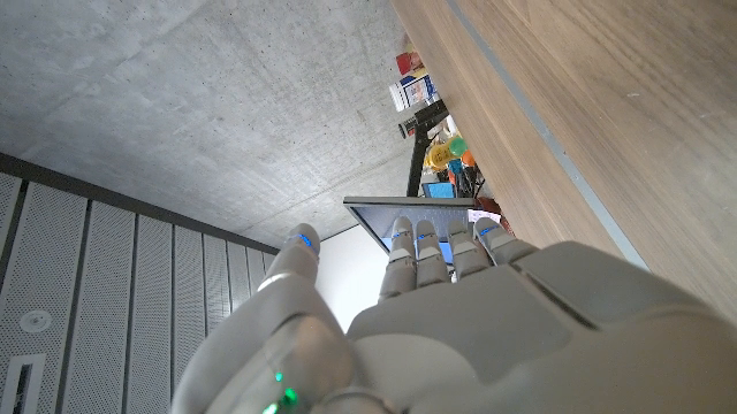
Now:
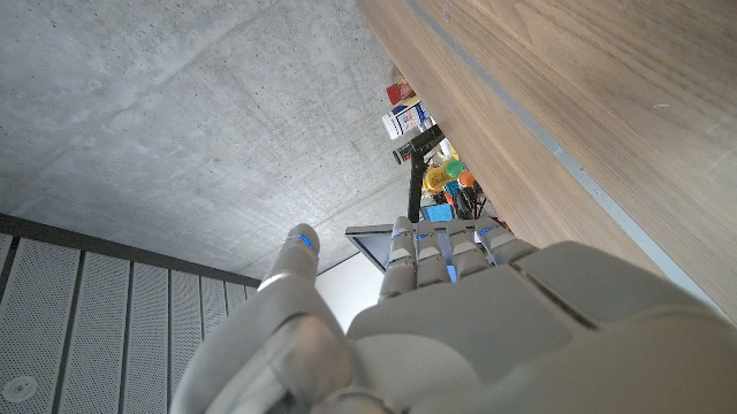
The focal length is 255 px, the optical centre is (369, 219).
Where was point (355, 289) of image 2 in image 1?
[353, 258]
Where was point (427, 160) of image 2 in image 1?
[433, 136]
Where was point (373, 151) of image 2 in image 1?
[379, 122]
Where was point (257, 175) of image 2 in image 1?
[260, 138]
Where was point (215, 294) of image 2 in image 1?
[217, 252]
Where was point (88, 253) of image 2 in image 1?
[94, 202]
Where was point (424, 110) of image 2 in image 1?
[432, 84]
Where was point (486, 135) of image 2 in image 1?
[485, 113]
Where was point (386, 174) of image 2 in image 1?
[390, 147]
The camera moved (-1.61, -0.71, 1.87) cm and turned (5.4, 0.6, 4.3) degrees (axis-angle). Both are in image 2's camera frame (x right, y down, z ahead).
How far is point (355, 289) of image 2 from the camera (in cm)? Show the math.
Same point in image 1: (353, 258)
Lens distortion: small
Corrected for the turn = (353, 258) rotated by (-5.4, -0.6, -4.3) degrees = (354, 284)
Disparity in y = 284 - 289 = -5 px, too small to triangulate
Depth ≈ 247.3 cm
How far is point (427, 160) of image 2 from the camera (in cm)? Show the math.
Same point in image 1: (433, 136)
Lens distortion: small
Corrected for the turn = (433, 136) rotated by (-5.4, -0.6, -4.3) degrees = (423, 158)
Disparity in x = 423 - 427 = -4 px, too small to triangulate
Depth ≈ 148.5 cm
